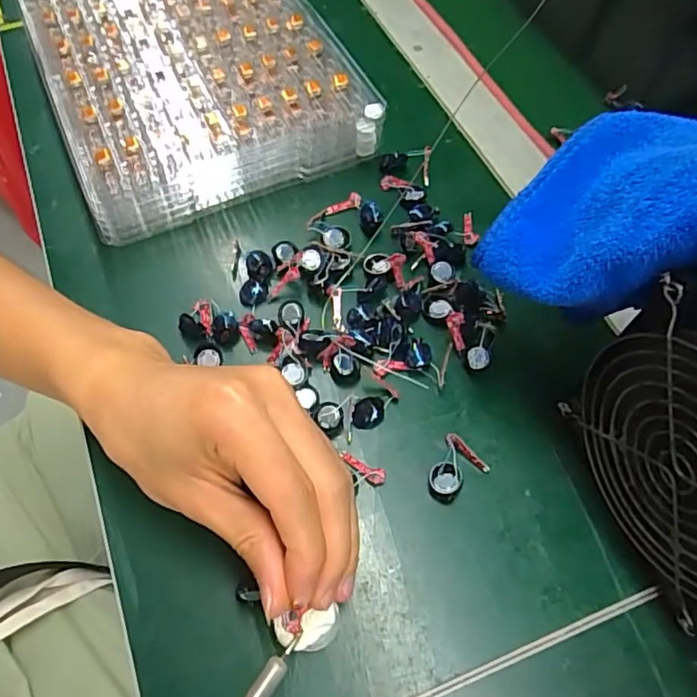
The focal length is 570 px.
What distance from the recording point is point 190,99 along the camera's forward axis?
37.4 cm

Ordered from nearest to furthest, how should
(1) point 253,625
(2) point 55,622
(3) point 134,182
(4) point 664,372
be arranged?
(4) point 664,372 → (1) point 253,625 → (3) point 134,182 → (2) point 55,622

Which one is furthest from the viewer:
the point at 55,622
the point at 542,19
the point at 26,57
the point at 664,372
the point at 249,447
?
the point at 542,19

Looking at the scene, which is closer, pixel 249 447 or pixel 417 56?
pixel 249 447

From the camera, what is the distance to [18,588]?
414 millimetres

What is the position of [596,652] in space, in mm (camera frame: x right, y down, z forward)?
(108, 135, 253)

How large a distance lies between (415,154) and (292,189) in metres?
0.09

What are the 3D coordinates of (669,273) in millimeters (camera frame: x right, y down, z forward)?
(115, -26, 215)

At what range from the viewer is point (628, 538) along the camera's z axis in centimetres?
27.8

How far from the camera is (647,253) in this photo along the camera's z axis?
0.680ft

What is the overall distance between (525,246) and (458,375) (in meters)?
0.09

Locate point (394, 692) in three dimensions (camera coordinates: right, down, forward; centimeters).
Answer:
(1.9, 15.0, 24.0)

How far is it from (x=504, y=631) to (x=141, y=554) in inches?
6.81

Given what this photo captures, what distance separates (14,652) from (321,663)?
10.95 inches

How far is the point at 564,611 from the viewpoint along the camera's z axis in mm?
261

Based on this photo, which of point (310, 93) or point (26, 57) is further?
point (26, 57)

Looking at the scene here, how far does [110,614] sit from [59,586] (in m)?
0.05

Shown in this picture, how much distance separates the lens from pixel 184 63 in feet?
1.30

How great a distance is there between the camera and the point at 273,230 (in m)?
0.38

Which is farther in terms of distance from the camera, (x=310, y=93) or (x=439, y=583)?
(x=310, y=93)

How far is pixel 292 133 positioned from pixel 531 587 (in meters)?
0.30

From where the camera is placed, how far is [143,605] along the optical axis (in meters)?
0.25

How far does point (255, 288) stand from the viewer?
335 millimetres
